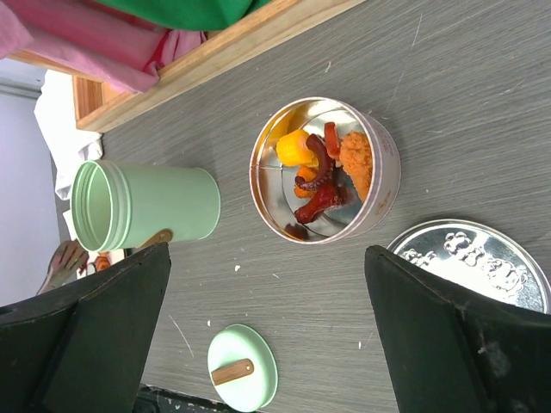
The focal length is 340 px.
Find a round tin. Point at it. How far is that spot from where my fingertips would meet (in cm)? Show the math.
Where the fingertips would meet: pixel (265, 250), depth ≈ 14.9 cm
Round tin: pixel (270, 178), depth ≈ 37.3 cm
Forward = object depth − fingertip depth = 37.3 − 14.9 = 22.4 cm
Right of the fingertips ≈ 0.2 cm
Down from the fingertips ≈ -5.3 cm
Total distance = √(forward² + right² + down²) = √(22.4² + 0.2² + (-5.3)²) = 23.0 cm
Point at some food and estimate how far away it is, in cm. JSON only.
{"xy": [356, 159], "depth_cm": 30.2}
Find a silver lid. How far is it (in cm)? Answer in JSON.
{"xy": [469, 254], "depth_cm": 28.6}
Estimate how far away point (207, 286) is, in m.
0.496
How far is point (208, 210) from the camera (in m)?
0.459
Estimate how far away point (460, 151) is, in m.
0.291
